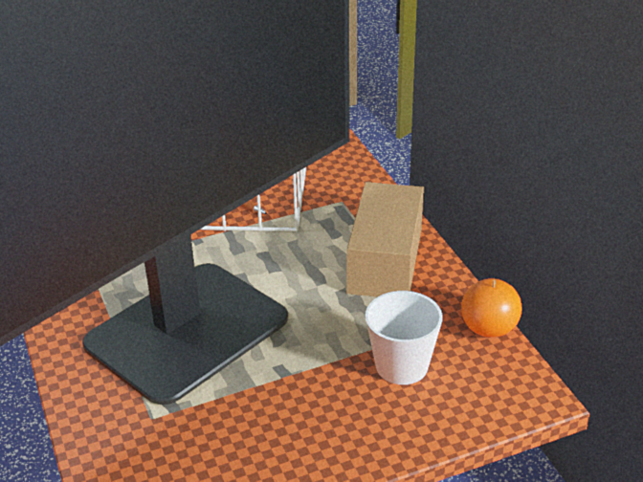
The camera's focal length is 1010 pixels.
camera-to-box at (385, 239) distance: 1.30m
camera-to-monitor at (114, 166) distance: 1.07m
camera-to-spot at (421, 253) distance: 1.40m
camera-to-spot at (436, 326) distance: 1.16m
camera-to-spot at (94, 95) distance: 1.01m
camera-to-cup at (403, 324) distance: 1.23m
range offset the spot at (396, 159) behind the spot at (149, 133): 1.81m
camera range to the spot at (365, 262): 1.30m
